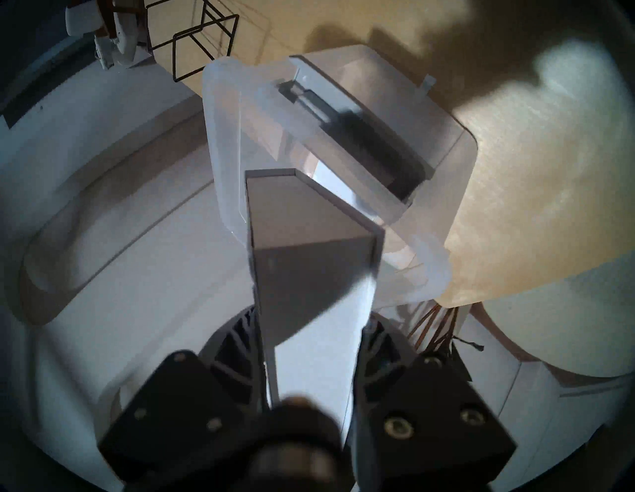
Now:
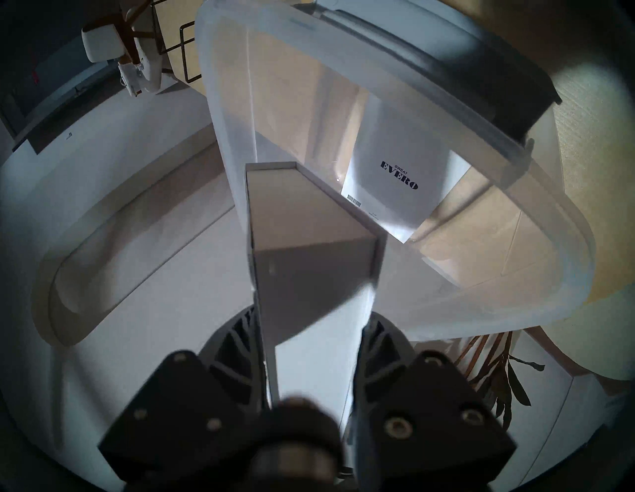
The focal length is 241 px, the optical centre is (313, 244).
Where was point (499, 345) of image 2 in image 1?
[445, 326]
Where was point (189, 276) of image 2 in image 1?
[158, 256]
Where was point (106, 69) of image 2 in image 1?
[81, 41]
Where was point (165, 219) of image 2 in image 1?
[132, 197]
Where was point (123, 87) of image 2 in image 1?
[96, 60]
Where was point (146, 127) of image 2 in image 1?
[116, 102]
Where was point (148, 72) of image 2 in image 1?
[123, 46]
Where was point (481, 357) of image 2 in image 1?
[428, 335]
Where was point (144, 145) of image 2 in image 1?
[113, 121]
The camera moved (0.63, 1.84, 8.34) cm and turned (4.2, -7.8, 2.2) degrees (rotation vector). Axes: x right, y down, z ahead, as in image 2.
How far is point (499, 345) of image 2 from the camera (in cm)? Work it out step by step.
Match in image 1: (445, 326)
Lens distortion: too large to triangulate
Estimated depth ~ 102.7 cm
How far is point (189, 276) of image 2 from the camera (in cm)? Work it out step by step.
Match in image 1: (158, 256)
Lens distortion: too large to triangulate
Estimated depth ~ 127.9 cm
